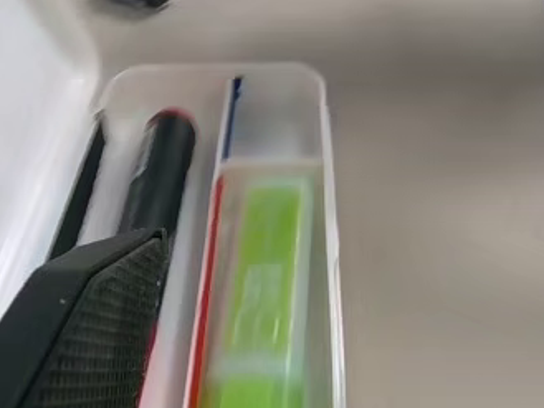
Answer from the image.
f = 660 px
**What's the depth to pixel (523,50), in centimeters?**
29.5cm from the camera.

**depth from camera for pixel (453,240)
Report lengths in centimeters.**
Around 21.5cm.

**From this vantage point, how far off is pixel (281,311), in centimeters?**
It's about 18.0cm away.

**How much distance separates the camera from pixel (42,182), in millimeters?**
Maybe 215mm.

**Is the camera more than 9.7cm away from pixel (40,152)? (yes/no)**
yes

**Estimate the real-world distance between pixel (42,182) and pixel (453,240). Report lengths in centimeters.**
I get 13.5cm.

